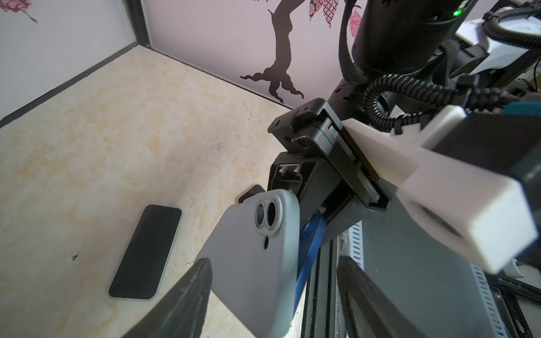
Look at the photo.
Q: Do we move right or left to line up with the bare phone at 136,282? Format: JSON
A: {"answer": "left"}
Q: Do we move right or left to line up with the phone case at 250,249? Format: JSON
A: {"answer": "left"}
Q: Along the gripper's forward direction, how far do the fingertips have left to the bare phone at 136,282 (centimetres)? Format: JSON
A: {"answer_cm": 13.4}
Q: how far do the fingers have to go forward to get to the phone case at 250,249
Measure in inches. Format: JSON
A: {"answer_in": 1.1}
